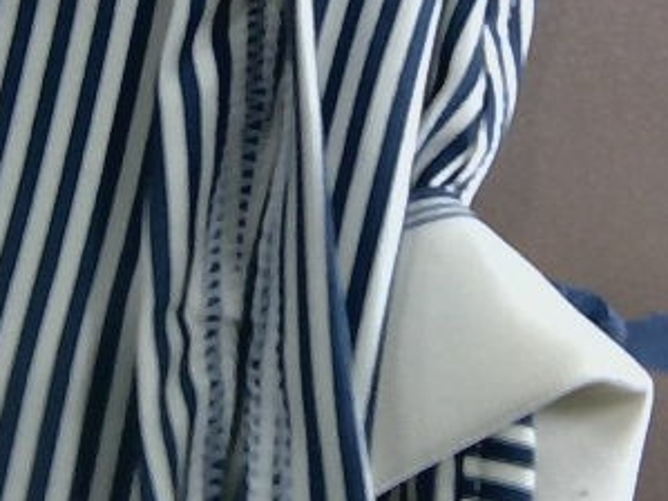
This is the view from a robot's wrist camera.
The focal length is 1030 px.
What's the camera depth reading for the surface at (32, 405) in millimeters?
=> 155 millimeters.
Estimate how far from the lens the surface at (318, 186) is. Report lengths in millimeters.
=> 155 millimeters.
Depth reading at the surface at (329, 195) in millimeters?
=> 159 millimeters.
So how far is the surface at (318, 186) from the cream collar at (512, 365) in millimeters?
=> 40 millimeters.
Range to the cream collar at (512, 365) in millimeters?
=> 160 millimeters.
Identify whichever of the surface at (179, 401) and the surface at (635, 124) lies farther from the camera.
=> The surface at (635, 124).
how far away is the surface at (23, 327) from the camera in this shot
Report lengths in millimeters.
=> 156 millimeters.
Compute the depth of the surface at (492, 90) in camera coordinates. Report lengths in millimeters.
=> 173 millimeters.
